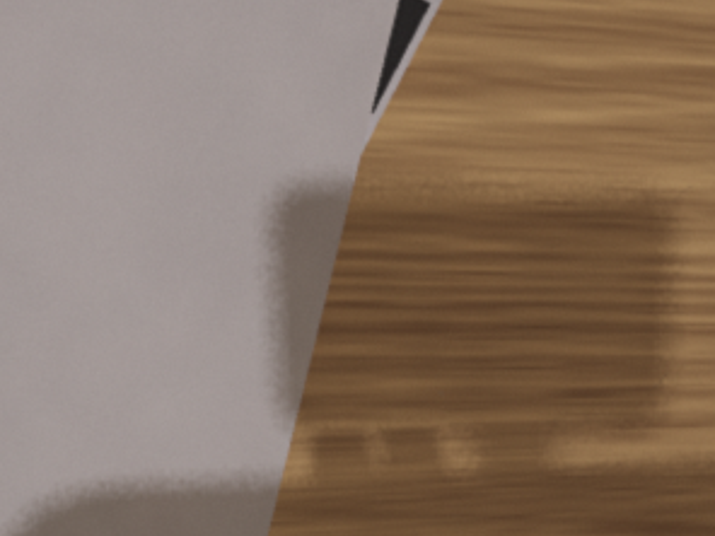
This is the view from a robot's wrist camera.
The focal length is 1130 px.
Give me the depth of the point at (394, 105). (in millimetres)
195 millimetres

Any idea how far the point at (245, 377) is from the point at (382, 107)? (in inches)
2.1 inches

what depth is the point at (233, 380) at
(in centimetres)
19.7 centimetres

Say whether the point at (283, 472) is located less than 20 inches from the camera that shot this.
yep

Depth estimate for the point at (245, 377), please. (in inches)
7.8 inches

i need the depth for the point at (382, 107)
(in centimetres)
19.4 centimetres

